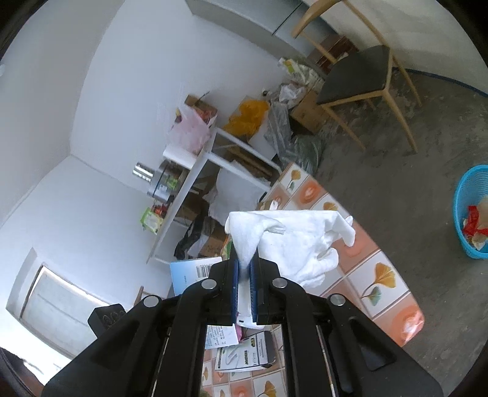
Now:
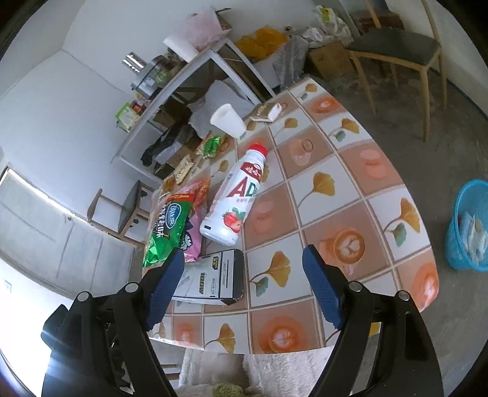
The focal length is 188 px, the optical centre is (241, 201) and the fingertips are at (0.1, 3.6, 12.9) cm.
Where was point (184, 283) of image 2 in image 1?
[234, 359]
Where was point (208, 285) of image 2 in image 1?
[251, 358]
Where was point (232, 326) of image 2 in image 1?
[272, 381]
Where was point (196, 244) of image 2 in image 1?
[237, 331]
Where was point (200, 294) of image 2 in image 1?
[246, 365]
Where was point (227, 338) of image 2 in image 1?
[270, 390]
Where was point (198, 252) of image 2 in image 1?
[240, 336]
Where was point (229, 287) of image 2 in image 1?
[264, 356]
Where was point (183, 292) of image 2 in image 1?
[234, 365]
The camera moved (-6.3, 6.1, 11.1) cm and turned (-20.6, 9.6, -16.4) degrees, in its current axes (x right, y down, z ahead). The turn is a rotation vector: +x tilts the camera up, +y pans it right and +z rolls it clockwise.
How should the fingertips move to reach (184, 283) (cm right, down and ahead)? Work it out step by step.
Match in image 1: (234, 359)
Lens distortion: too large to triangulate
Estimated depth ~ 30.7 cm
Right of the camera ~ -10.3 cm
Down from the camera ~ 14.7 cm
Offset = (right, down, depth) - fingertips = (-10.3, 14.7, 30.7) - (0.1, 3.6, 12.9) = (-10.4, 11.1, 17.8) cm
Between the fingers? no
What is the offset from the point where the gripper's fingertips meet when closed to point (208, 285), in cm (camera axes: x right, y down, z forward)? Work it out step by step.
Match in image 1: (251, 358)
Lens distortion: too large to triangulate
Estimated depth ~ 27.3 cm
Right of the camera ~ -5.2 cm
Down from the camera ~ 13.2 cm
Offset = (right, down, depth) - fingertips = (-5.2, 13.2, 27.3) - (0.1, 3.6, 12.9) = (-5.3, 9.6, 14.4) cm
Between the fingers? no
